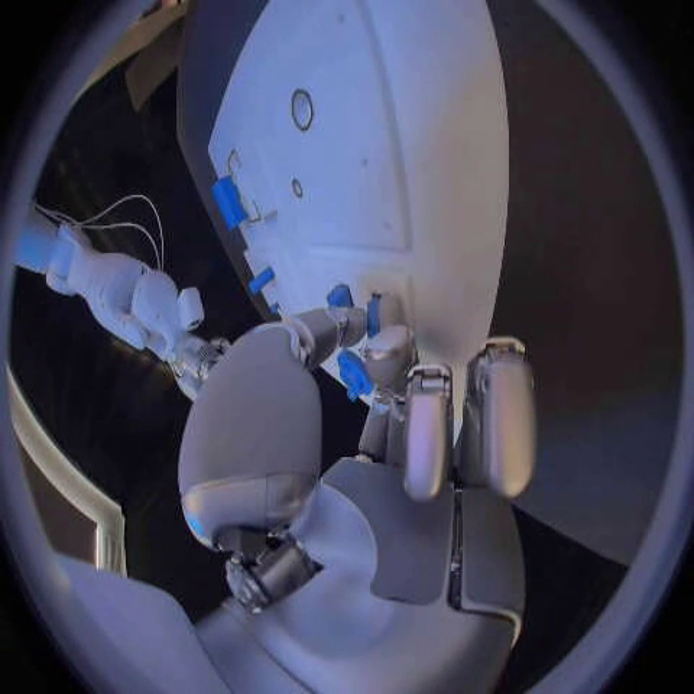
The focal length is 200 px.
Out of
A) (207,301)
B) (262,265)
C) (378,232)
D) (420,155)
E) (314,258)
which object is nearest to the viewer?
(420,155)

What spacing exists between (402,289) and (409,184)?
5.9 centimetres

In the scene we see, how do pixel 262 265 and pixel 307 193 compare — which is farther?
pixel 262 265

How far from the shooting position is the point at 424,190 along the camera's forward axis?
88 millimetres

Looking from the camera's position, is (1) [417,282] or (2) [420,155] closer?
(2) [420,155]

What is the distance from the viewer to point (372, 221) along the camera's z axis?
4.56 inches

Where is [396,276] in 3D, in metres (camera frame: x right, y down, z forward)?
(0.033, -0.038, 0.132)

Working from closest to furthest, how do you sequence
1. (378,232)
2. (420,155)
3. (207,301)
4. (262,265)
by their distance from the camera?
1. (420,155)
2. (378,232)
3. (262,265)
4. (207,301)

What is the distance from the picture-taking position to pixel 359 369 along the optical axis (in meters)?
0.226

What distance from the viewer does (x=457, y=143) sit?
64 millimetres

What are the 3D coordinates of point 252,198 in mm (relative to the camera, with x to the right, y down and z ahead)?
(-103, -125, 172)

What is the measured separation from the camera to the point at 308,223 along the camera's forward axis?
159 millimetres

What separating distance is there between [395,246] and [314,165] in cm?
7.6

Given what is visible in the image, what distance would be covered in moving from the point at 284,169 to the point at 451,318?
0.545ft

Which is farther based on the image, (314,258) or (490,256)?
(314,258)

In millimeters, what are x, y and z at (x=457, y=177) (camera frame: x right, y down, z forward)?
(52, -65, 73)

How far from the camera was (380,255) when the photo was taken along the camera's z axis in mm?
130

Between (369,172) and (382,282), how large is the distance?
0.211ft

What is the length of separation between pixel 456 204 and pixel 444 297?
48 millimetres

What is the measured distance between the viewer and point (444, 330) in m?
0.130

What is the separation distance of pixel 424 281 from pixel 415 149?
6.5 cm

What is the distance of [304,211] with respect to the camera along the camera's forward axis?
0.154m

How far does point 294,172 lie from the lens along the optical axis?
13.4 centimetres
